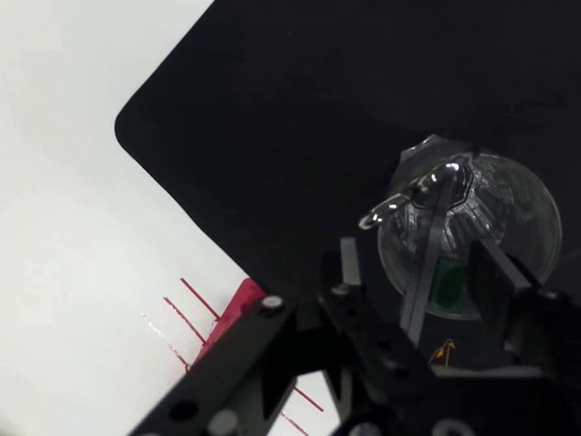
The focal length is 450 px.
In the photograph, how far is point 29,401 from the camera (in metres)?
0.448

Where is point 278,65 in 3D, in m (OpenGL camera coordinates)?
(-0.008, 0.102, -0.299)

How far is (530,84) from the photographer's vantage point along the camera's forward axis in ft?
0.889

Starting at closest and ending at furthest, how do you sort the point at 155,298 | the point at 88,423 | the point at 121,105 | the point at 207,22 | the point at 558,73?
1. the point at 558,73
2. the point at 207,22
3. the point at 121,105
4. the point at 155,298
5. the point at 88,423

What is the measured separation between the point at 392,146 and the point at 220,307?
0.189 metres

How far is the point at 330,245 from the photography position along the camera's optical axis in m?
0.333

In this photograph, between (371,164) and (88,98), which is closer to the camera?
(371,164)

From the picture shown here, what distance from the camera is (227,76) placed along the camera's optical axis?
309 millimetres

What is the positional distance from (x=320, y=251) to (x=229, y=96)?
0.129 metres

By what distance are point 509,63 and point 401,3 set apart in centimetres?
7.8

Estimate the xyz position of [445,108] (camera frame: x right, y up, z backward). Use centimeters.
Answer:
(10.2, 7.2, -28.6)

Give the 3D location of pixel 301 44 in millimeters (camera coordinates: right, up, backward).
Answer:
(8, 113, -292)

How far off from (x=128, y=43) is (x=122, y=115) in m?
0.050

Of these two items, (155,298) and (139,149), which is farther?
(155,298)

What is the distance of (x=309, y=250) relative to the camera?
13.29 inches

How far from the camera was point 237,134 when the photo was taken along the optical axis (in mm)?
320

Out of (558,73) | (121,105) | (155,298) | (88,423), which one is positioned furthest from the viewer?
(88,423)

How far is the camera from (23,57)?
1.099ft

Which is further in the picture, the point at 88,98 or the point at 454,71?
the point at 88,98

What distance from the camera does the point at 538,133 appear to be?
279 mm

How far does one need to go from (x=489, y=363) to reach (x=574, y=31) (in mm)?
241

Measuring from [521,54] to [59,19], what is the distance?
307 millimetres

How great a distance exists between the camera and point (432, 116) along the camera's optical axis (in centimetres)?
28.9
